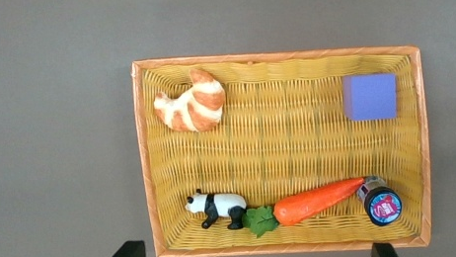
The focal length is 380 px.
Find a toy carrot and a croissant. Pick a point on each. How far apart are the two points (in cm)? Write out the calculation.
Toy carrot: at (300, 206), depth ≈ 56.9 cm
Croissant: at (196, 111), depth ≈ 53.8 cm
Offset across the image ≈ 20.3 cm
Depth offset = 56.9 - 53.8 = 3.1 cm
Total distance = √(offset across the image² + depth offset²) = √(20.3² + 3.1²) = 20.5 cm
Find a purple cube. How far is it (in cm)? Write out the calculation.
Pixel: (368, 94)
Edge pixels: (344, 98), (395, 95)
Apparent span = √((395 - 344)² + (98 - 95)²) = 51 px
Real span ≈ 7.0 cm
Distance = focal length · real span / apparent span = 380 · 7.0 / 51 = 52.2 cm
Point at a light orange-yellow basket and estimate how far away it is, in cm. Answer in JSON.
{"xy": [284, 140], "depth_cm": 59.1}
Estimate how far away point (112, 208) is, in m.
0.60
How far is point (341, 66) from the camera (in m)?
0.55
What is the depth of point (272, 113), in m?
0.59
